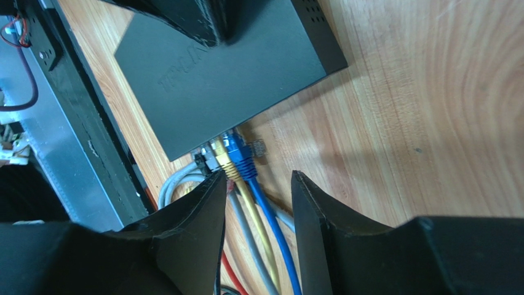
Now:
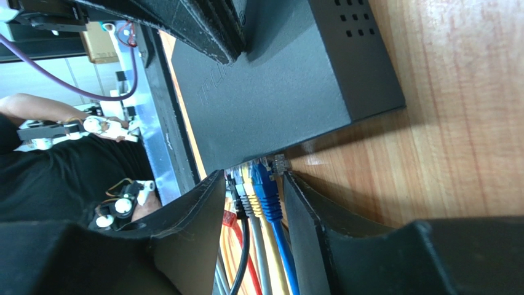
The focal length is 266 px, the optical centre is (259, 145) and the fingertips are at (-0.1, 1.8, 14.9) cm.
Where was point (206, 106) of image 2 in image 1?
[171, 92]
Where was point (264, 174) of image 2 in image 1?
[237, 141]
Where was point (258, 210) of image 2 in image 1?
[234, 175]
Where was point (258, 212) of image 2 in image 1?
[234, 177]
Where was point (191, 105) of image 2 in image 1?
[147, 96]
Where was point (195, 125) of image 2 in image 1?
[153, 115]
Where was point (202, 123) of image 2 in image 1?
[163, 111]
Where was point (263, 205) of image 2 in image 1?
[240, 167]
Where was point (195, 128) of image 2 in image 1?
[153, 118]
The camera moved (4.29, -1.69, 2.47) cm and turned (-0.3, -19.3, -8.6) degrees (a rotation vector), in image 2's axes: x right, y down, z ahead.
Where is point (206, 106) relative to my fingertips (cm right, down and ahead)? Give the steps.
Same point in image 1: (171, 92)
Lens distortion: small
Without the rotation = (171, 92) rotated by (0.3, 19.3, 8.6) degrees = (272, 88)
Shift in x = 272 - 206 = 66 px
Pixels from centre = 272 - 259 = 13 px
Depth = (focal length * move right - pixels from centre * move ahead) / shift = (266 * 4.29 - 13 * 2.47) / 66 = (1141.14 - 32.11) / 66 = 1109.03 / 66 = 16.8 cm
Right of the camera = (x - centre x) * depth / focal length = (206 - 259) * 16.8 / 266 = -3.3 cm
Down from the camera = (y - centre y) * depth / focal length = (106 - 145) * 16.8 / 266 = -2.5 cm
From the fingertips = (right, down, depth) - fingertips = (-3.3, -2.5, 16.8) - (-0.1, 1.8, 14.9) = (-3.2, -4.3, 1.9) cm
Between the fingers? no
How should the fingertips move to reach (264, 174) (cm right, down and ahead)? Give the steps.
Same point in image 1: (237, 141)
Lens distortion: small
Without the rotation = (237, 141) rotated by (0.3, 19.3, 8.6) degrees = (329, 143)
Shift in x = 329 - 264 = 65 px
Pixels from centre = 329 - 259 = 70 px
Depth = (focal length * move right - pixels from centre * move ahead) / shift = (266 * 4.29 - 70 * 2.47) / 65 = (1141.14 - 172.9) / 65 = 968.24 / 65 = 14.9 cm
Right of the camera = (x - centre x) * depth / focal length = (264 - 259) * 14.9 / 266 = 0.3 cm
Down from the camera = (y - centre y) * depth / focal length = (174 - 145) * 14.9 / 266 = 1.6 cm
From the fingertips = (right, down, depth) - fingertips = (0.3, 1.6, 14.9) - (-0.1, 1.8, 14.9) = (0.4, -0.2, 0.0) cm
Between the fingers? yes
